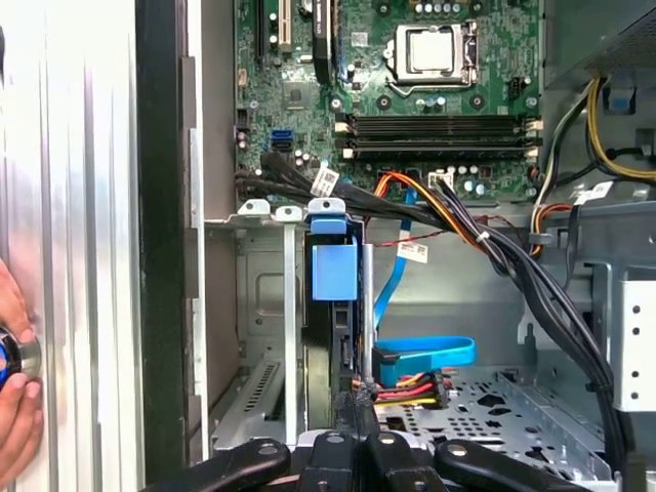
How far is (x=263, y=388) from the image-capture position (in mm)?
277

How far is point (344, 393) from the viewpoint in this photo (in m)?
0.188

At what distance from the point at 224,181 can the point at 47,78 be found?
0.664 ft

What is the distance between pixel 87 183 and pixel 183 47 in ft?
0.756

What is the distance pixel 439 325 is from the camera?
348 millimetres

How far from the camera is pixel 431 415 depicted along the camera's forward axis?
0.901ft

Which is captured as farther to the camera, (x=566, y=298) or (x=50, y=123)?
(x=50, y=123)

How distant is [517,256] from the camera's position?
262mm

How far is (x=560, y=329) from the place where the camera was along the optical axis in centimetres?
22.2

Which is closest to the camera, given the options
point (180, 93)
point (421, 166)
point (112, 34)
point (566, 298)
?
point (180, 93)

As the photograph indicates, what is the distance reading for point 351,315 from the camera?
197 millimetres

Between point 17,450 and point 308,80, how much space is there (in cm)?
38.6

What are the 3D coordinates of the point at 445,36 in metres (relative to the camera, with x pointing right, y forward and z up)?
(0.094, 0.319, 0.170)

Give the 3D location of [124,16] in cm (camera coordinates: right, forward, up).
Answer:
(-17.4, 34.6, 20.3)

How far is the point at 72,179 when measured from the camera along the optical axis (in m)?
0.352

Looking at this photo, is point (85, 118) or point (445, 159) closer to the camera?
point (445, 159)

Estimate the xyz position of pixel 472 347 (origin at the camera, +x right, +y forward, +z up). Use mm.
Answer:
(66, 183, -44)

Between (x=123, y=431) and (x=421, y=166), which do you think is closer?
(x=421, y=166)

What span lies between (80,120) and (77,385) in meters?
0.235

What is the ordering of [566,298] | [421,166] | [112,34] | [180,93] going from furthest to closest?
[112,34], [421,166], [566,298], [180,93]

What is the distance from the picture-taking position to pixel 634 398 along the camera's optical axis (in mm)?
184

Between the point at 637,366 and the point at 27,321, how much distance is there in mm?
434

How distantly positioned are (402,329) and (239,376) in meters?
0.143
